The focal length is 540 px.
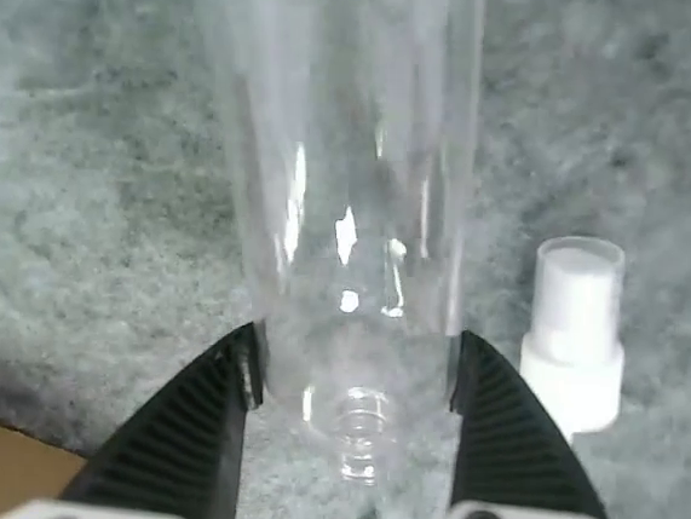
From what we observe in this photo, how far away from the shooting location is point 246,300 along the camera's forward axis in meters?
0.142

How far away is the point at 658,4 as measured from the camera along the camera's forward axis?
4.40 inches

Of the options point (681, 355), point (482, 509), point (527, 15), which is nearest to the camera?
point (482, 509)

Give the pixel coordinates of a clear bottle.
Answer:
(349, 208)

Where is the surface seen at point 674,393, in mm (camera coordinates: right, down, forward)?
(91, 37, 153)

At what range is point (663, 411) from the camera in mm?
155

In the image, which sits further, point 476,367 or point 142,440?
point 476,367

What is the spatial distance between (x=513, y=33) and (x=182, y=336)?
110 millimetres

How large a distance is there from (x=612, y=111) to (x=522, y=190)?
0.98 inches

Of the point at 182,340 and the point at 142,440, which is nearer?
the point at 142,440

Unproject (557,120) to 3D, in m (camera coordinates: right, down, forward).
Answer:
(0.047, -0.031, 0.122)

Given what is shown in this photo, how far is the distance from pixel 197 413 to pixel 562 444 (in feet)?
0.214

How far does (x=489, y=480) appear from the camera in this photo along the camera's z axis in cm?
8.7

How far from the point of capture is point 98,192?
0.430 feet

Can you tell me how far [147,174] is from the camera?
0.423ft

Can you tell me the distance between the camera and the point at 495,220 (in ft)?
0.434

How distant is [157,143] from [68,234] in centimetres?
3.4

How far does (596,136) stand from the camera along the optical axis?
123 millimetres
